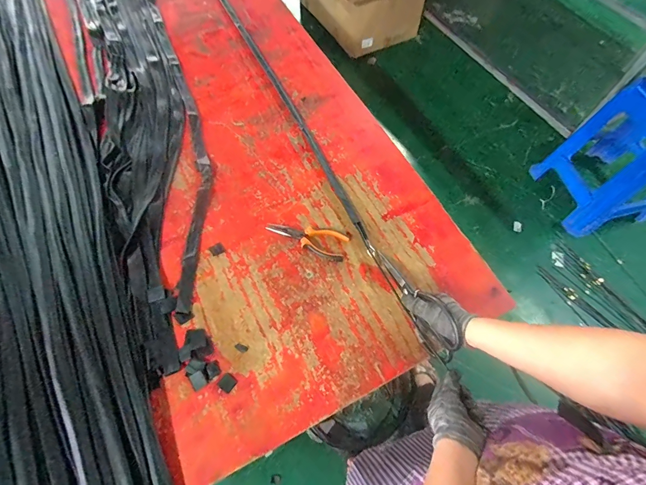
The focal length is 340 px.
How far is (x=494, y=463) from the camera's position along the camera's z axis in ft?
1.337

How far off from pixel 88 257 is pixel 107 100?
0.418 m

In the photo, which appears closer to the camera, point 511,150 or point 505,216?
point 505,216

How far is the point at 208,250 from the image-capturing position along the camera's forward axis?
2.233ft

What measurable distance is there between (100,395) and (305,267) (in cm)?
38.4

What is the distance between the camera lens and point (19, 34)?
976 mm

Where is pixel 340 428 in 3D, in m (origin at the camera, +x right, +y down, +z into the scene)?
(0.062, 0.659, 1.219)

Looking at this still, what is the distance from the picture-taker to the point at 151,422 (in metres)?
0.535

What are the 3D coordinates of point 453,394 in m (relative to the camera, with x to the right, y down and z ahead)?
(0.184, 0.214, 0.485)

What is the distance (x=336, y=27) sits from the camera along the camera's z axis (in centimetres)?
202.5

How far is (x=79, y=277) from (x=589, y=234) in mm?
1879

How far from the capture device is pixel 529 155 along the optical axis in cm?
174.2

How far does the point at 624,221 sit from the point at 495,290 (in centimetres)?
142.1

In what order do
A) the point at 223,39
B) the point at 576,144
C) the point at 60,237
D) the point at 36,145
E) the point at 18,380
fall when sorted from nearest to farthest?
1. the point at 18,380
2. the point at 60,237
3. the point at 36,145
4. the point at 223,39
5. the point at 576,144

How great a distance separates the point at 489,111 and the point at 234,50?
4.843 ft

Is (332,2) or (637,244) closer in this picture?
(637,244)

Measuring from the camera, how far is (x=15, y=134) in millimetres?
763

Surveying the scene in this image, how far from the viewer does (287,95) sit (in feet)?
2.860

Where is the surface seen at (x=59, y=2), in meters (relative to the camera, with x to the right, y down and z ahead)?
(-0.821, -0.746, 1.072)

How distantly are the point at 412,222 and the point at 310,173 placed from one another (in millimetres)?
243

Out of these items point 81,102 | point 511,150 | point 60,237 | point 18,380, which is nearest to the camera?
point 18,380

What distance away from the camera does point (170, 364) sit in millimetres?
584

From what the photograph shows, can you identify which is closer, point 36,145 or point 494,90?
point 36,145
